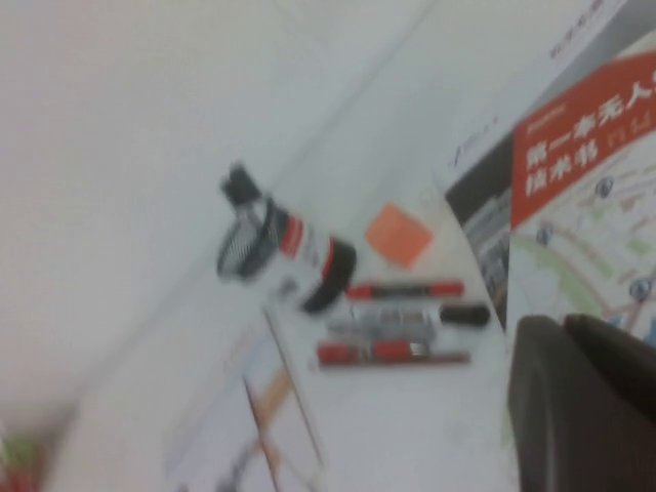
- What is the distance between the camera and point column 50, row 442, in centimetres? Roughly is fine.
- Around 120 cm.
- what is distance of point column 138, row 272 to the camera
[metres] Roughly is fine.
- Around 0.97 m.
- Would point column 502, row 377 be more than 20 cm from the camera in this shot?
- Yes.
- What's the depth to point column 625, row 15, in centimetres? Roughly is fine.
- Around 42 cm.
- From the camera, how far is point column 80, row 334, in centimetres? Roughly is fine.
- Around 105 cm.
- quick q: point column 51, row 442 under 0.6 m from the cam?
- No.
